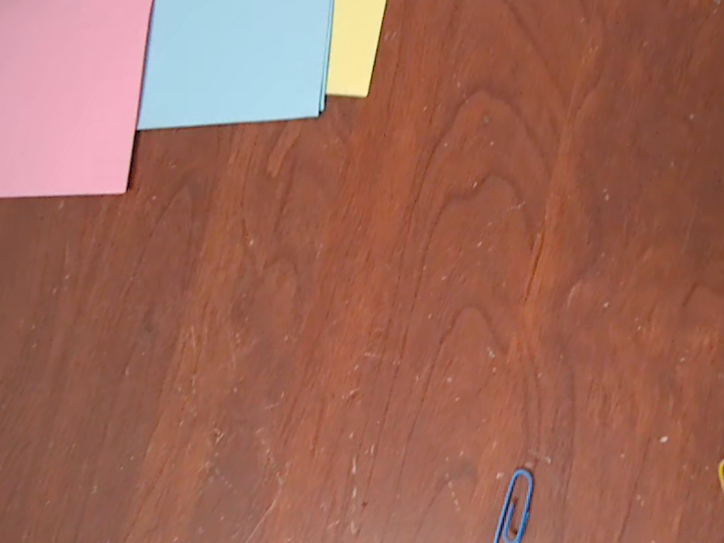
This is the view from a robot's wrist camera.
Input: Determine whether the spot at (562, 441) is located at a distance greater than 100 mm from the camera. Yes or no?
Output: yes
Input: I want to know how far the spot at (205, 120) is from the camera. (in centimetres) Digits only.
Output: 30.9
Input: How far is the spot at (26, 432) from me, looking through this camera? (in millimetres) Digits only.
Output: 348
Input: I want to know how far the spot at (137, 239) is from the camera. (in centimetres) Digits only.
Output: 32.5
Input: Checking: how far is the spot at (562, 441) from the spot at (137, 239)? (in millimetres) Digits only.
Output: 204
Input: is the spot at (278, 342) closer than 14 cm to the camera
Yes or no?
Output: no
